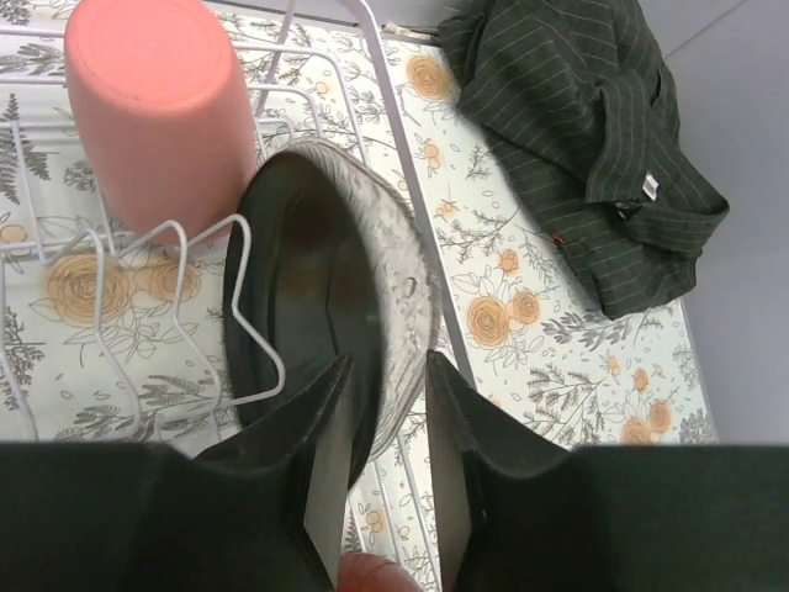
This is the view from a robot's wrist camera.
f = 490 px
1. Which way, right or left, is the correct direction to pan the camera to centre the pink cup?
left
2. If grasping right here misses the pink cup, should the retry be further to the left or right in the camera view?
left
